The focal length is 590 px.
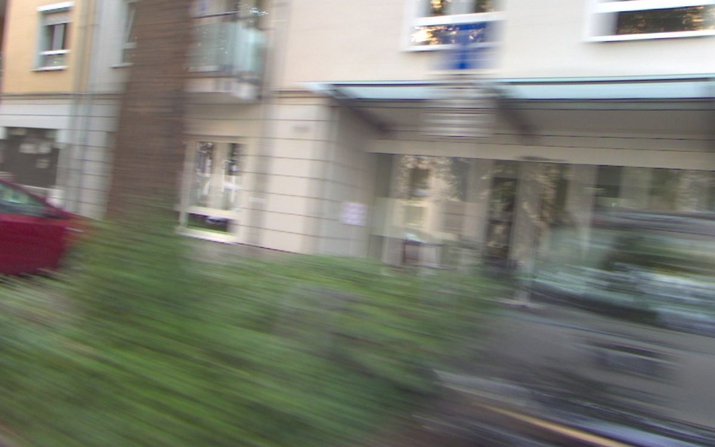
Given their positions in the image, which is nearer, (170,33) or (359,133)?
(170,33)

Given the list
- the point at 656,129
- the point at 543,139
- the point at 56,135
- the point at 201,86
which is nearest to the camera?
the point at 201,86

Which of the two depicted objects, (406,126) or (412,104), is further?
(406,126)

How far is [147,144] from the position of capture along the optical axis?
140 inches

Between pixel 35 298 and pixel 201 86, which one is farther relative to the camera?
pixel 35 298

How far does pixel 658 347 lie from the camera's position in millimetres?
2330

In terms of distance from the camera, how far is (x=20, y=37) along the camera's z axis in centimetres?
1590

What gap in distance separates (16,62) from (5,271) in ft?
34.9

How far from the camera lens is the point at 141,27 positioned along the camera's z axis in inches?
142

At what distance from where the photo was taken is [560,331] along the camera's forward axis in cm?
252

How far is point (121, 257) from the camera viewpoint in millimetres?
3554

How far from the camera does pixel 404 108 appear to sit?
9.45m

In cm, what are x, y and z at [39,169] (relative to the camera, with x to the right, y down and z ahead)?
(-829, -134, 1545)

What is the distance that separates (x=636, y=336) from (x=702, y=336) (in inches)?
18.7

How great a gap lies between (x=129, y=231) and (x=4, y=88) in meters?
15.5

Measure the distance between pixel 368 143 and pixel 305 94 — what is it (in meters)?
1.58

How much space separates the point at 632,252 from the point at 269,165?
7839mm

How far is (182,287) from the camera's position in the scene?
3315 mm

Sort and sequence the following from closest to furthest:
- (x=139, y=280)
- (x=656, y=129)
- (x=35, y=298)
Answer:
(x=139, y=280) → (x=35, y=298) → (x=656, y=129)

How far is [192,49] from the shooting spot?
3691mm

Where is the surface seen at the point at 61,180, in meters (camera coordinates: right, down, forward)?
(-7.26, -1.01, 14.53)

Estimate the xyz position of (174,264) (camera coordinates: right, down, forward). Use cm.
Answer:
(-110, 23, 355)

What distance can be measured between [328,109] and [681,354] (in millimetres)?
8508
